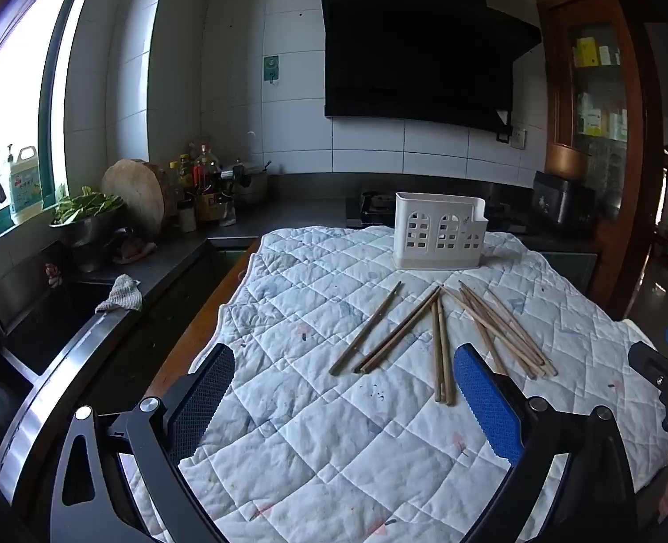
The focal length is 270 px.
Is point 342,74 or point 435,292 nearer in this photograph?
point 435,292

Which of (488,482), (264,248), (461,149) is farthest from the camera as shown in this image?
(461,149)

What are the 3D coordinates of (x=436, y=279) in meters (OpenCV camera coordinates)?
(0.195, 0.015, 0.496)

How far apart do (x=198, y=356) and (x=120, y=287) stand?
1.199 ft

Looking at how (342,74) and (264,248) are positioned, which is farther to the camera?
(342,74)

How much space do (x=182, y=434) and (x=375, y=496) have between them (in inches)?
7.46

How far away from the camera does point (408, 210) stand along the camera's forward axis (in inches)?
18.89

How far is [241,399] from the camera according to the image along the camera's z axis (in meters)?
0.264

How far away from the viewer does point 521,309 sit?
0.394 meters

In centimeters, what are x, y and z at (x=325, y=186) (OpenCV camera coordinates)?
(-4.0, -39.1, 121.4)

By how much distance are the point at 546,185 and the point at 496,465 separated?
3.806ft

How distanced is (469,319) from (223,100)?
52.76 inches

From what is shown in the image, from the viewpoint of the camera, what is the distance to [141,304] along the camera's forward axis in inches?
18.29

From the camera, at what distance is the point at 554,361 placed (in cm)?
27.2

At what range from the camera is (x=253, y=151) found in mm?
1169

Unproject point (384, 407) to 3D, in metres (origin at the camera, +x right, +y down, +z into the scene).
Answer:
(0.051, 0.140, 0.253)

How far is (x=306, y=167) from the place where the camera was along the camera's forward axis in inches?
47.37

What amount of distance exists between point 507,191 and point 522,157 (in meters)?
0.221

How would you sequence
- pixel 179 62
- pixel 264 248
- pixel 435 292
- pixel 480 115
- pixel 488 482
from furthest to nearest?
1. pixel 480 115
2. pixel 179 62
3. pixel 264 248
4. pixel 435 292
5. pixel 488 482

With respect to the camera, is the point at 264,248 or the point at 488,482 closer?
the point at 488,482

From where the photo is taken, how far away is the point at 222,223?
2.949ft

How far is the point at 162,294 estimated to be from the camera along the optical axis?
22.22 inches

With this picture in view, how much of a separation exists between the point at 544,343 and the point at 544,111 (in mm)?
1440
